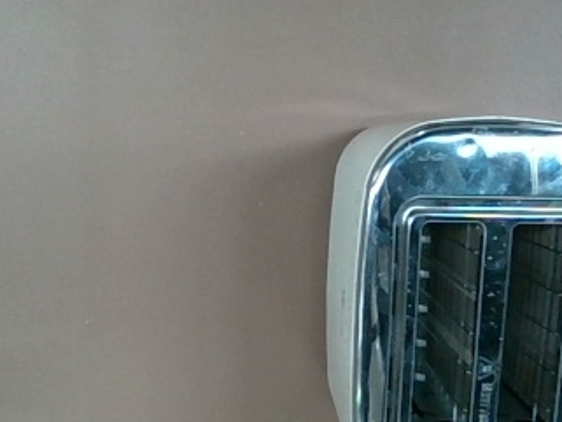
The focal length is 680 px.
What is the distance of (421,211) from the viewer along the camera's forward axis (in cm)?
37.6

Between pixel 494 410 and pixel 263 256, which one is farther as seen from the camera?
pixel 263 256

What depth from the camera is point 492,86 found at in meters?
0.551

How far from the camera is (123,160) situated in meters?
0.545

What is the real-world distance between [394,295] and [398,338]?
0.088 ft

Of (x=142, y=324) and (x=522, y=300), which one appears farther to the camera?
(x=142, y=324)

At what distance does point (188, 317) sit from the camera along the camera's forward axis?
1.845 feet

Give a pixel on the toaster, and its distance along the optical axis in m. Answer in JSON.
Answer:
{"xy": [484, 317], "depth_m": 0.387}

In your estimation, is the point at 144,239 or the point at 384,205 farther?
the point at 144,239

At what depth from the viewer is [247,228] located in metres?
0.556

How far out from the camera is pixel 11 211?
546mm

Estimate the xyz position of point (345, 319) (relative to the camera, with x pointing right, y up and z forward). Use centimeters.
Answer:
(4.1, -6.9, 42.6)

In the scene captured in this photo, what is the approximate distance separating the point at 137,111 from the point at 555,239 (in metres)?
0.324

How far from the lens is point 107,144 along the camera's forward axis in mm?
543

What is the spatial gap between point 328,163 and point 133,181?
6.18 inches

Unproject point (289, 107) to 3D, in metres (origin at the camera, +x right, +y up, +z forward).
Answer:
(0.007, 0.081, 0.546)

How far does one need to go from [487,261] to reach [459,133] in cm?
7.3

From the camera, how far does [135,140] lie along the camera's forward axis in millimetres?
544
